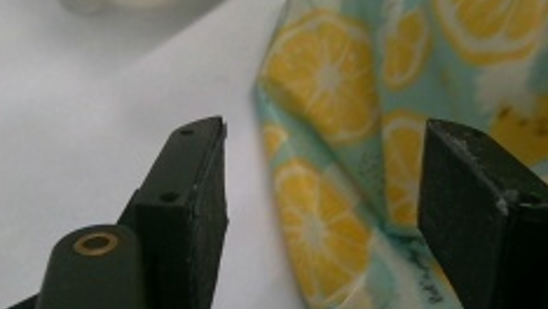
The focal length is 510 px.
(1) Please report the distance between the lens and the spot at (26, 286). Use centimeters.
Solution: Its depth is about 14.4 centimeters.
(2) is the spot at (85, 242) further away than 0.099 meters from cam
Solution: No.
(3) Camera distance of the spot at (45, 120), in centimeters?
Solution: Depth: 16.2 centimeters.
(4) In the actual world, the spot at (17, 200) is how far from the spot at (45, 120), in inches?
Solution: That's roughly 1.1 inches.
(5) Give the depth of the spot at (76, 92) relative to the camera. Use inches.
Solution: Looks like 6.7 inches.
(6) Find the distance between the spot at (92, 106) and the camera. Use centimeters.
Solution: Roughly 16.9 centimeters.
